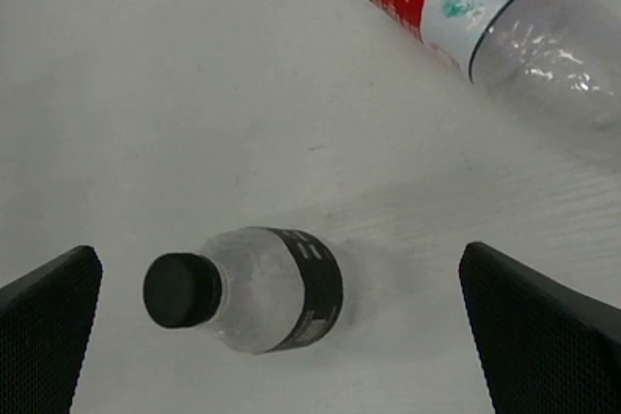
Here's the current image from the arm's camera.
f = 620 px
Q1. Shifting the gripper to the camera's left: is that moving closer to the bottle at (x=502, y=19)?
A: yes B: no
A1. B

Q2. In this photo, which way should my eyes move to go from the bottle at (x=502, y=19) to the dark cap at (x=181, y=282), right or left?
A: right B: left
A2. B

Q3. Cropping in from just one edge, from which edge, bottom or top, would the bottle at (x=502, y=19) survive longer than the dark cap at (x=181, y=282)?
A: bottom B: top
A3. A

